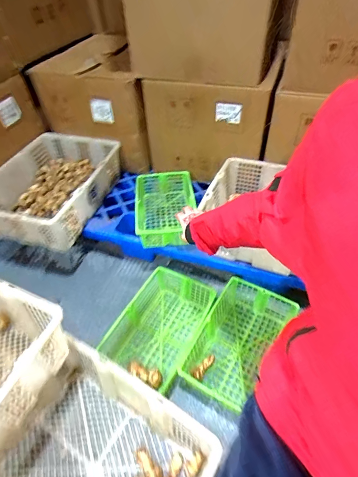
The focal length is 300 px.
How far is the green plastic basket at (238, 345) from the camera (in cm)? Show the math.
Edge pixels: (266, 289), (205, 395)
Actual size ≈ 34.2 cm
Apparent size = √((266 - 205)² + (395 - 289)²) = 122 px
Depth = focal length · actual size / apparent size = 300 · 34.2 / 122 = 84.1 cm
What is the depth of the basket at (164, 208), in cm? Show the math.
Edge pixels: (165, 172), (165, 246)
Actual size ≈ 25.7 cm
Apparent size = 246 - 172 = 74 px
Depth = focal length · actual size / apparent size = 300 · 25.7 / 74 = 104.2 cm
